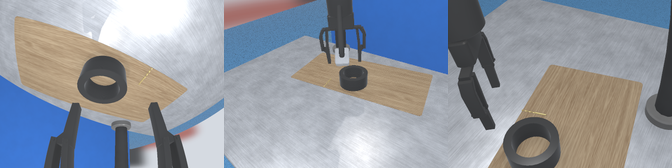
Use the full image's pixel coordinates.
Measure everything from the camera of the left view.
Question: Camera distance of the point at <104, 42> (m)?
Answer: Close to 0.201 m.

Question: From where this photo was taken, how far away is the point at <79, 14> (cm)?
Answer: 16.1 cm, roughly.

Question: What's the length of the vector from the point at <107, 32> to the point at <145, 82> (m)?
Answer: Best guess: 0.162 m.

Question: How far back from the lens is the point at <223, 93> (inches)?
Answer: Maybe 12.0 in.

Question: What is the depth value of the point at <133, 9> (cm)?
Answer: 15.2 cm from the camera.

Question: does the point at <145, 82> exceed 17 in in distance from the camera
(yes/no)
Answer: no

